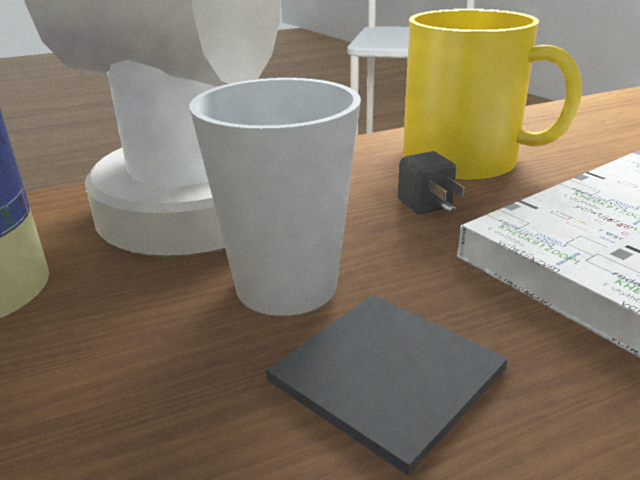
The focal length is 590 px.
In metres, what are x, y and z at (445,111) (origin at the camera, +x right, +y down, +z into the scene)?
(0.087, -0.089, 0.405)

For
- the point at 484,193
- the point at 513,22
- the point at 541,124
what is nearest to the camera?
the point at 484,193

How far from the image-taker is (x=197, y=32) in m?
0.274

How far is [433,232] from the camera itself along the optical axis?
357mm

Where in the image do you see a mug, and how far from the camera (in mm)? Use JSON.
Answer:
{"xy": [478, 88], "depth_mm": 391}

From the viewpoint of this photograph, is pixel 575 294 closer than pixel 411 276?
Yes

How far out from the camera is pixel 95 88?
11.089 feet

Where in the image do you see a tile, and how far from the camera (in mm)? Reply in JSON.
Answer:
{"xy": [388, 379], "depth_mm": 240}

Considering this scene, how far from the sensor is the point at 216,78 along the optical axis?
0.298m

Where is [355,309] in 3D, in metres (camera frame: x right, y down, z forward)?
(0.017, 0.033, 0.282)

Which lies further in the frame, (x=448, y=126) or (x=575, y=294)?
(x=448, y=126)

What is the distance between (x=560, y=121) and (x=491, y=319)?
0.189 m

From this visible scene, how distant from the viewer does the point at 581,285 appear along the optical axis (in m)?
0.270

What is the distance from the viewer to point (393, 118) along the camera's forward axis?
279.4 centimetres

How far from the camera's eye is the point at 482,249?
0.317 m

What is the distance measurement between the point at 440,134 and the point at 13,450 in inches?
12.52

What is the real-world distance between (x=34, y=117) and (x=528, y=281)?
3112 mm

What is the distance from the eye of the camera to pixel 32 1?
11.77 inches
